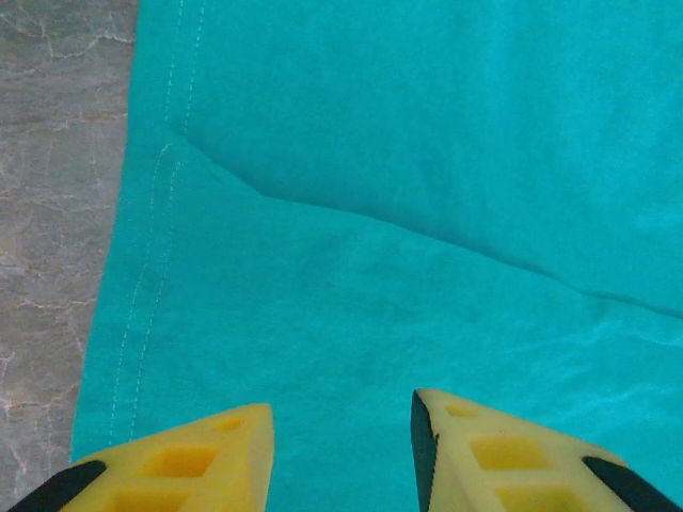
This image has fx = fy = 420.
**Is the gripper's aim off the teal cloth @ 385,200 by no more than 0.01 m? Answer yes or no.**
No

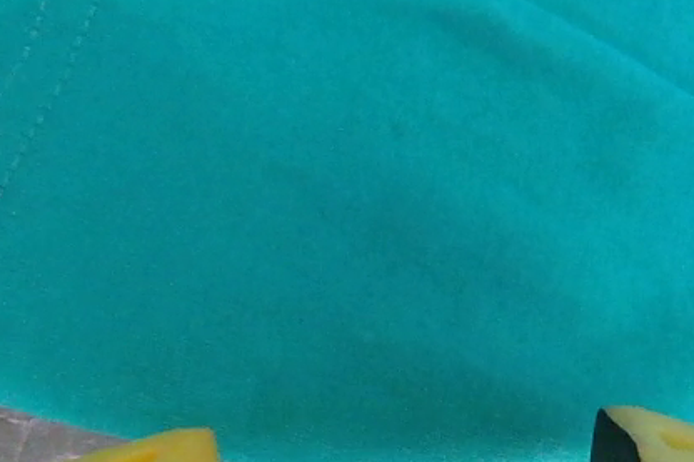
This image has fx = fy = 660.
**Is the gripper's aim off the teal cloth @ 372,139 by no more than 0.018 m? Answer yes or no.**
No

